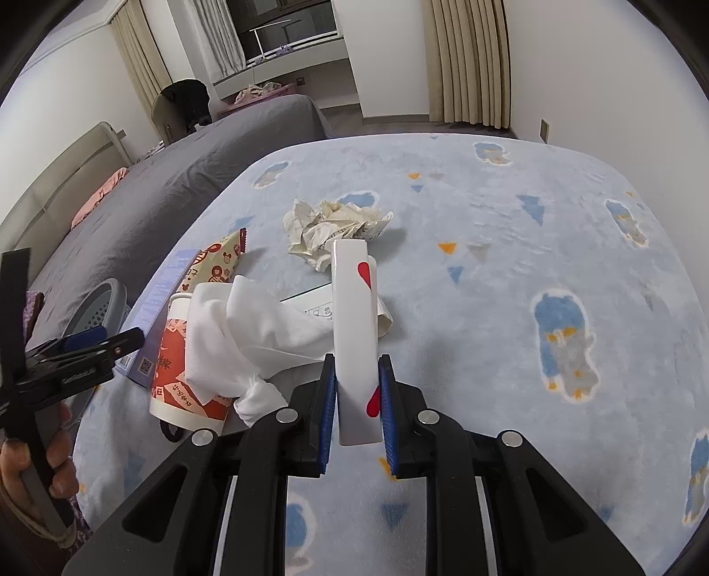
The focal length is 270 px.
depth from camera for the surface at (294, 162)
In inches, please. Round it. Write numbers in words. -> Sixteen inches.
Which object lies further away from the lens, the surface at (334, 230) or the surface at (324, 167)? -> The surface at (324, 167).
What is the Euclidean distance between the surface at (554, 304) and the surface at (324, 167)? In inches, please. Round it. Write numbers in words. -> Fourteen inches.
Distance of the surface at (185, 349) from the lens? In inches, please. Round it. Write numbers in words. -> Five inches.
